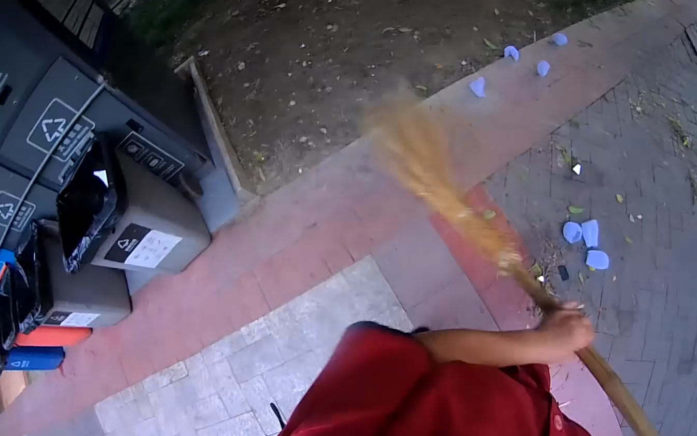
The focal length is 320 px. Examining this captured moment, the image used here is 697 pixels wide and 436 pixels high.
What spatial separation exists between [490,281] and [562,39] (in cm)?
173.8

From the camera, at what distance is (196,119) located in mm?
1988

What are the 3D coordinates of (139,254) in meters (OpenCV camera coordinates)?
(-0.990, 0.176, 1.273)

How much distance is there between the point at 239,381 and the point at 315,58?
191.6 cm

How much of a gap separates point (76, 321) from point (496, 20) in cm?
329.2

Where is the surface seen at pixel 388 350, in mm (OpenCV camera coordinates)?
(42, 139, 315)

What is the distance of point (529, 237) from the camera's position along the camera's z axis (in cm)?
124.8

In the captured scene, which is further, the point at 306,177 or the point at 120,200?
the point at 306,177

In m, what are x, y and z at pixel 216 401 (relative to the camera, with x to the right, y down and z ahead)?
(-0.722, 1.006, 1.431)

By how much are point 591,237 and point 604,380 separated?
1160 mm

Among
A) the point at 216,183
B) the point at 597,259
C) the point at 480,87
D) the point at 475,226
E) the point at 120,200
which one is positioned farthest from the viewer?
the point at 216,183

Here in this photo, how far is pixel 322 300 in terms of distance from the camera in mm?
1425

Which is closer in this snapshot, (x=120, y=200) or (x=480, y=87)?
(x=120, y=200)

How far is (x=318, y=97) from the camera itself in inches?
69.42

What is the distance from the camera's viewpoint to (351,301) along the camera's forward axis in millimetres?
1393

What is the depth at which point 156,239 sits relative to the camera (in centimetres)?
127.8

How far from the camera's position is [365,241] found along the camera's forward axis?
4.745ft

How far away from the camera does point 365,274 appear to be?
1396 mm

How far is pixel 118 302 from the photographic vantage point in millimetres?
1598

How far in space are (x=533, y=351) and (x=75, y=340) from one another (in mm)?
3241

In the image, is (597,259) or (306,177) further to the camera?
(306,177)

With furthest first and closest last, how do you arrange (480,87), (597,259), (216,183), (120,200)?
(216,183), (480,87), (597,259), (120,200)

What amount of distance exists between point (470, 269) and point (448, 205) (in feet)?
1.83
